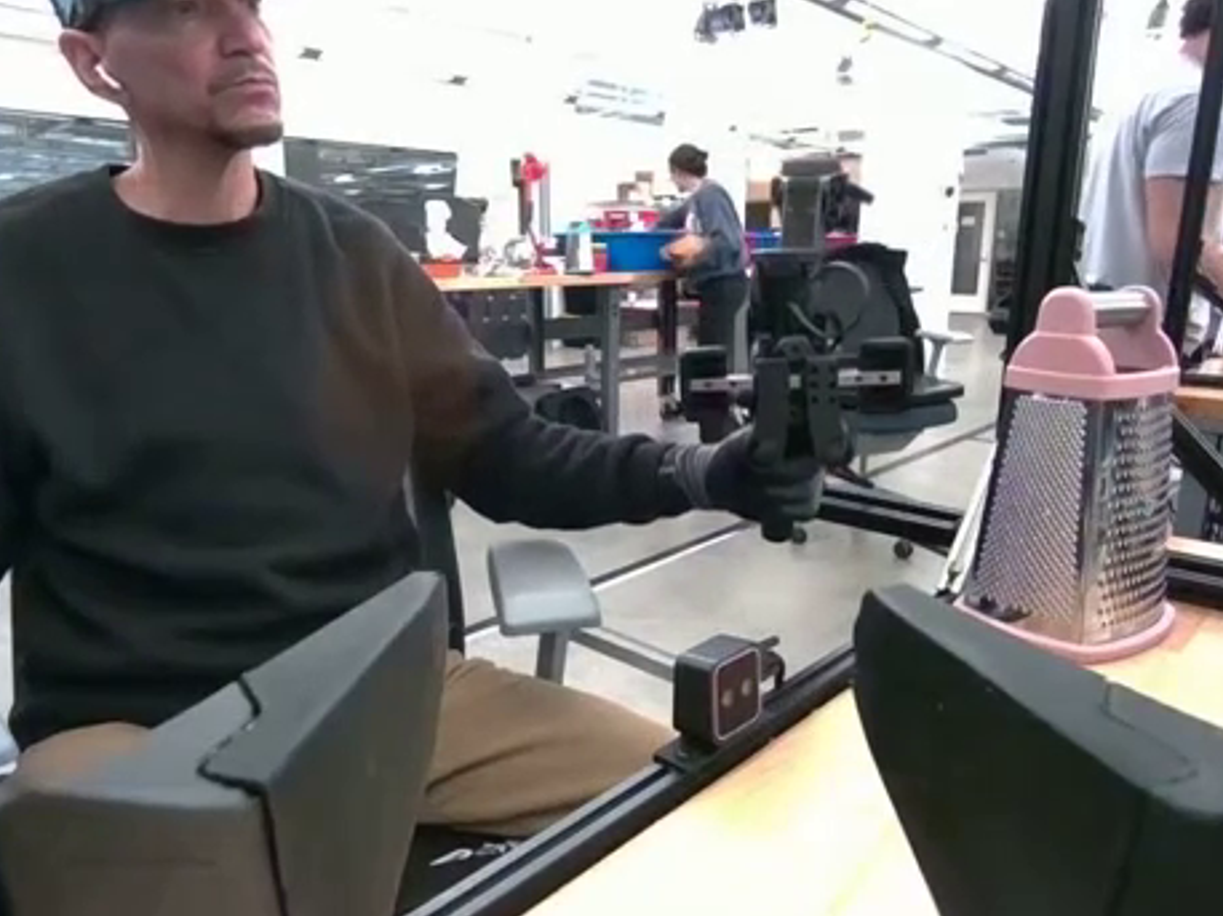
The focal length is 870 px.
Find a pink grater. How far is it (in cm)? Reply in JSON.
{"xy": [1069, 570], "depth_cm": 58.9}
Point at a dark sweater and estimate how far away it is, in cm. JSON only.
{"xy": [220, 372], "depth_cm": 65.0}
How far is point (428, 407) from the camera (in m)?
0.772
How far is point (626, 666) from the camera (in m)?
2.505
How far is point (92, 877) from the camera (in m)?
0.040
